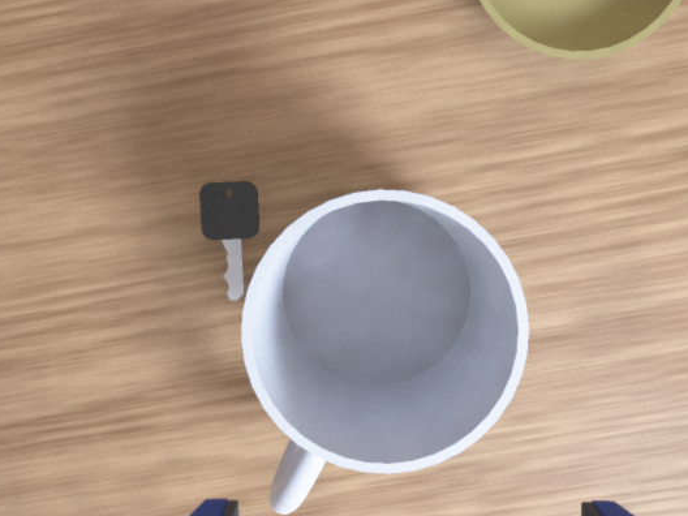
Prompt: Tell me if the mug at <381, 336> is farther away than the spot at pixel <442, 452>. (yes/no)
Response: yes

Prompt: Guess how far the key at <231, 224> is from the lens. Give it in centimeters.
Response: The camera is 28.0 centimeters from the key at <231, 224>.

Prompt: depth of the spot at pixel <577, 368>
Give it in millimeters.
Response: 285 millimeters.

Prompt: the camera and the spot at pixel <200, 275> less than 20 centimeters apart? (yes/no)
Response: no

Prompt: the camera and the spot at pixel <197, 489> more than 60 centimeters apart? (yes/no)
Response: no

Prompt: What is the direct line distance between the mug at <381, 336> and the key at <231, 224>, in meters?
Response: Looks like 0.080 meters.

